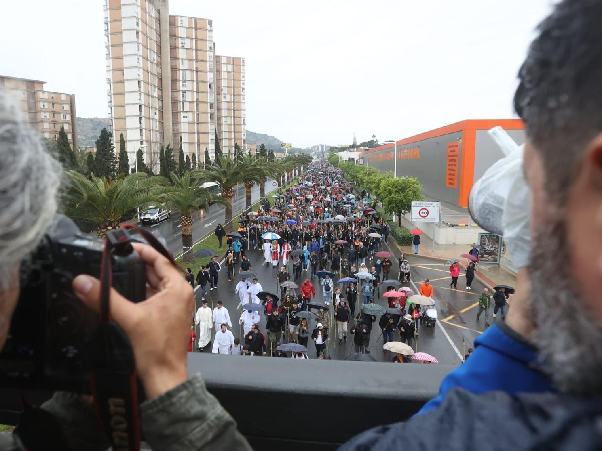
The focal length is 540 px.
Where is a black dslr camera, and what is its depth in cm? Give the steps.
Position in the image: (59, 312)
Edges: (22, 386), (94, 239)
Size in pixels = √((94 - 22)² + (386 - 239)²) = 164 px
True size ≈ 15.0 cm
Distance = focal length × true size / size in pixels = 540 × 15.0 / 164 = 49.4 cm
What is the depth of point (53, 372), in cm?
49.6
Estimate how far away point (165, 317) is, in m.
0.485
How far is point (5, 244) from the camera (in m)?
0.434
